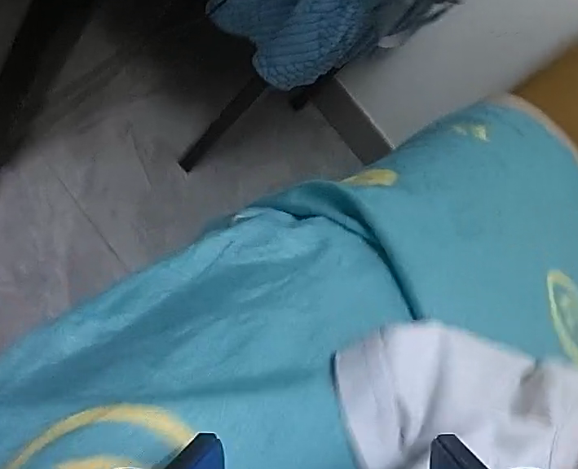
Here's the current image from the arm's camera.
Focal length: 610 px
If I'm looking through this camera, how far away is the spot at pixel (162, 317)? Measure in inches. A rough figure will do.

About 9 inches.

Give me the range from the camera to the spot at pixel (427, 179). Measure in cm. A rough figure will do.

It's about 40 centimetres away.

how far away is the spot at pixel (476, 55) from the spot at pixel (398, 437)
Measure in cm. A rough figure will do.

roughly 88 centimetres

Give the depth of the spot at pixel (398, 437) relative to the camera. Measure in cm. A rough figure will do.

Its depth is about 21 centimetres.

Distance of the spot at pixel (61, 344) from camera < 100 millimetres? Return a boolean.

false

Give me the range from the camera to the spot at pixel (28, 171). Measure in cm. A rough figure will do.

It's roughly 66 centimetres from the lens.

